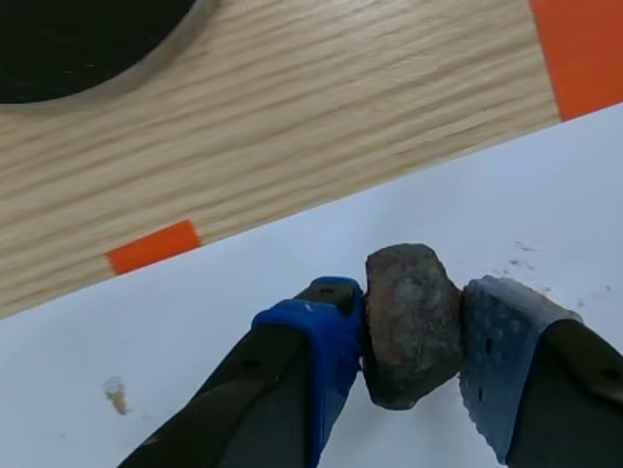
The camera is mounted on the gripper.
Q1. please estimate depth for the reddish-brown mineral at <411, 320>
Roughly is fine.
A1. The camera is 5 inches from the reddish-brown mineral at <411, 320>.

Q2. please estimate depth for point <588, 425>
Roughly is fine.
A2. The camera is 4 inches from point <588, 425>.

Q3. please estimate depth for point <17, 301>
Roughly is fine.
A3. The camera is 5 inches from point <17, 301>.

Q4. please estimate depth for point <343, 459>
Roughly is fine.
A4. The camera is 5 inches from point <343, 459>.

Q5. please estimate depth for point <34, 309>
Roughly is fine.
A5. The camera is 5 inches from point <34, 309>.

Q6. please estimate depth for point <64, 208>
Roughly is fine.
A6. The camera is 5 inches from point <64, 208>.

